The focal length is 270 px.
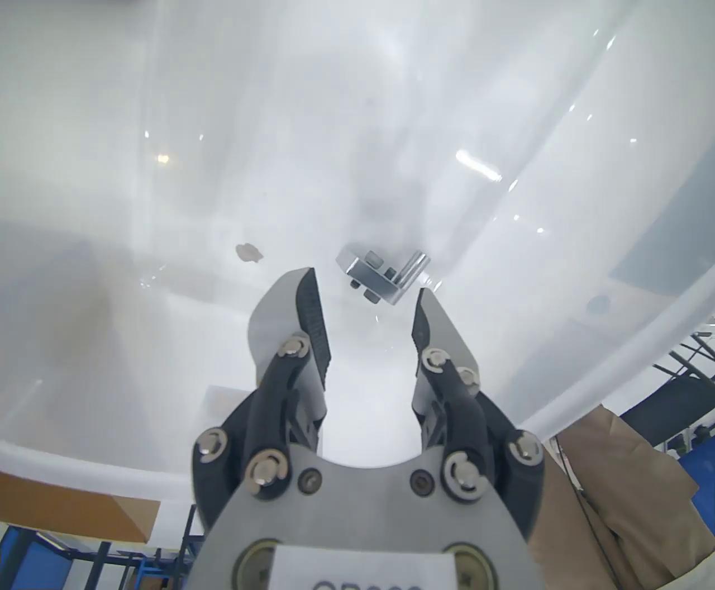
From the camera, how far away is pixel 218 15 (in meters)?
0.088

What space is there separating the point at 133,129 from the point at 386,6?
11.1 centimetres

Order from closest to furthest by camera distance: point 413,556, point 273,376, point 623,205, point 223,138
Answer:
point 413,556, point 273,376, point 223,138, point 623,205

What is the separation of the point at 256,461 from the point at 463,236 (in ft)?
0.478

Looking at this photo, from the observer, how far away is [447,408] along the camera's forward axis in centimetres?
7.6

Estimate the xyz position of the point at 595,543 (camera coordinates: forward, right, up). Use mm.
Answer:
(436, 455, -465)

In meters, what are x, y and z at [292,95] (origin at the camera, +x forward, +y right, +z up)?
(0.106, -0.026, 0.083)

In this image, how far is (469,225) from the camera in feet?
0.490

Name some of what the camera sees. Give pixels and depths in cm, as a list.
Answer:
- glossy white plastic tub (166, 166): 11.4 cm
- bright polished metal bracket (382, 275): 14.5 cm

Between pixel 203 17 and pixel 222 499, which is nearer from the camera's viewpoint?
pixel 222 499

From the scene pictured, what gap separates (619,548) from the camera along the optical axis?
0.403 meters

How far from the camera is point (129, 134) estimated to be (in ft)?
0.343

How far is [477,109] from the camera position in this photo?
0.116 meters

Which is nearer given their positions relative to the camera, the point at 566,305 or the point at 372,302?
the point at 372,302

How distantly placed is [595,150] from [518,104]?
0.174 feet

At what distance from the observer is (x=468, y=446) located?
2.52 inches

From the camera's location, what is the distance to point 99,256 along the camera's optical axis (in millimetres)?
131

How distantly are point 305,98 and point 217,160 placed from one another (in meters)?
0.047
